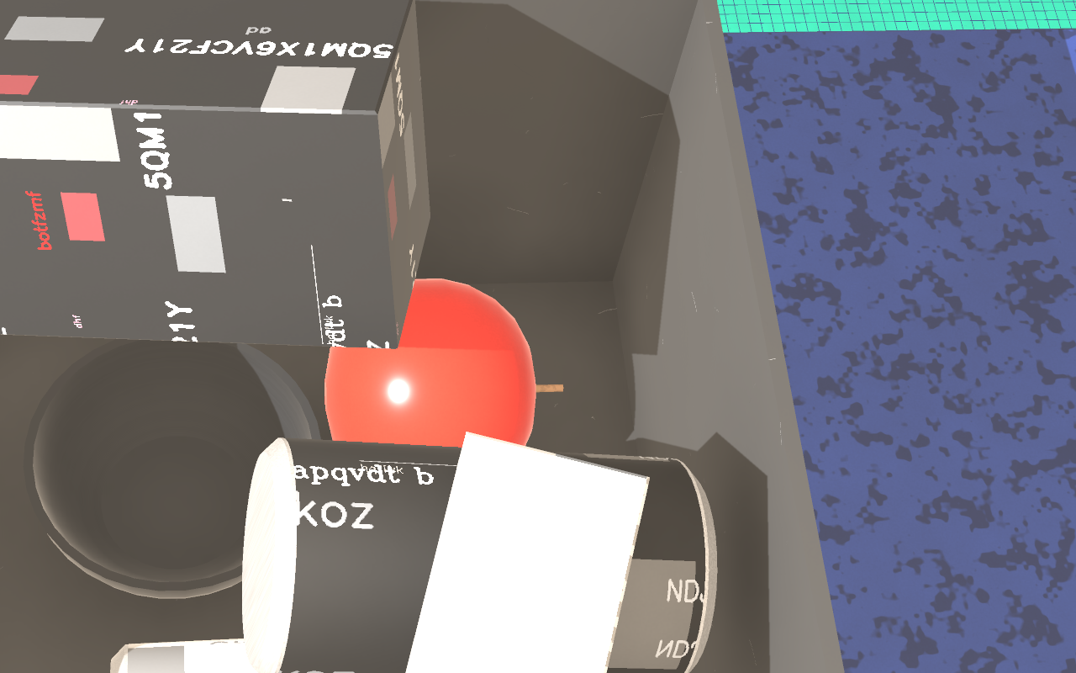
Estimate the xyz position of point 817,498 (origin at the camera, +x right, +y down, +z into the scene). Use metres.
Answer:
(0.101, 0.058, 0.739)

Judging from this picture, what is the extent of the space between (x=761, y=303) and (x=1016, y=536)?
0.712ft

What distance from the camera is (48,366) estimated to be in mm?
722

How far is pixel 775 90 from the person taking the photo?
32.76 inches

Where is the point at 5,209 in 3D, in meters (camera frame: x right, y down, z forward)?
(-0.145, -0.035, 0.561)

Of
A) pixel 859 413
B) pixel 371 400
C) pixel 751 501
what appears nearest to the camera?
pixel 751 501

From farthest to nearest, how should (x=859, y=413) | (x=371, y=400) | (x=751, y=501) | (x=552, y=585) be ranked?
(x=859, y=413) → (x=371, y=400) → (x=751, y=501) → (x=552, y=585)

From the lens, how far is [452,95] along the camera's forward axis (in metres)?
0.661

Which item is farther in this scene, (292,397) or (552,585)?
(292,397)

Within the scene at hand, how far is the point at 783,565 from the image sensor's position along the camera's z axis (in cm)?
55.6

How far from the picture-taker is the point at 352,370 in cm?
66.5

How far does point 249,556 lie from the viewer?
1.881 ft

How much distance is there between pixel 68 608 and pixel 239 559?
0.058 meters

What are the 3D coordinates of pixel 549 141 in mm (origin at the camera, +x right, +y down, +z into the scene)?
(4, -65, 689)

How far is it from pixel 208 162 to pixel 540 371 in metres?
0.228

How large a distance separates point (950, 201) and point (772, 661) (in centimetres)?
30.2

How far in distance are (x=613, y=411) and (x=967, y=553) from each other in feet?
0.447

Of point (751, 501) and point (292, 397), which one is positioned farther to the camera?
point (292, 397)

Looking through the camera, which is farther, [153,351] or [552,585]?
[153,351]

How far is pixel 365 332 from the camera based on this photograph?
1.885 feet

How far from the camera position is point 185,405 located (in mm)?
708

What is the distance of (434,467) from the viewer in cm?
55.3

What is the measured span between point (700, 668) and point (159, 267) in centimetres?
21.6
